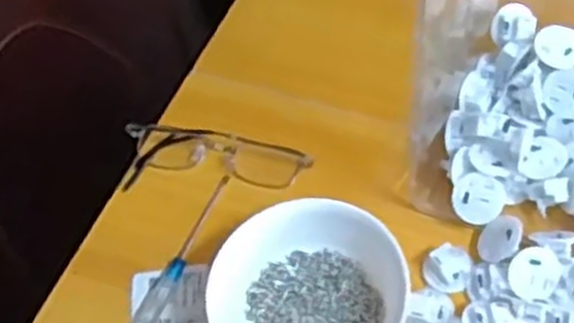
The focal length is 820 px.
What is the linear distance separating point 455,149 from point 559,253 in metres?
0.10

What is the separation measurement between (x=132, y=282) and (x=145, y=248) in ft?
0.08

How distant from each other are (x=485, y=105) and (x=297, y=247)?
0.515 feet

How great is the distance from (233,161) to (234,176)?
12 mm

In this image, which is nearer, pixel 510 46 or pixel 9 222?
pixel 510 46

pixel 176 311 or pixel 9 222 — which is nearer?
pixel 176 311

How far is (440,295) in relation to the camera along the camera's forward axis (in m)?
0.50

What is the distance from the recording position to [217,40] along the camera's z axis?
25.82 inches

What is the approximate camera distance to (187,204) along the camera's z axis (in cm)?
56.7

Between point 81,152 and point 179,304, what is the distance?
17.5 cm

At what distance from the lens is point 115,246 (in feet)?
1.82

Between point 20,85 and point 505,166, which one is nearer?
point 505,166

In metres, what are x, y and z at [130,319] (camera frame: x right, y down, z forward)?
(-0.095, 0.097, 0.524)

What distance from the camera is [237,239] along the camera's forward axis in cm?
49.5

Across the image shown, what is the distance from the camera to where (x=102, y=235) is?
1.848ft

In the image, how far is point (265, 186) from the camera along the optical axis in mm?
566

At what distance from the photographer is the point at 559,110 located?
523 mm

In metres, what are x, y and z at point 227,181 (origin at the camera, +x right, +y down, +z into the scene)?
(-0.040, 0.013, 0.573)

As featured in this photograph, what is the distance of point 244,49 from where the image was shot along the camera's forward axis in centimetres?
66.0

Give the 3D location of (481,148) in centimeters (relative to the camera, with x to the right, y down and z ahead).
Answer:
(12.7, -0.9, 52.1)

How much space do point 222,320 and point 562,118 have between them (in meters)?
0.25
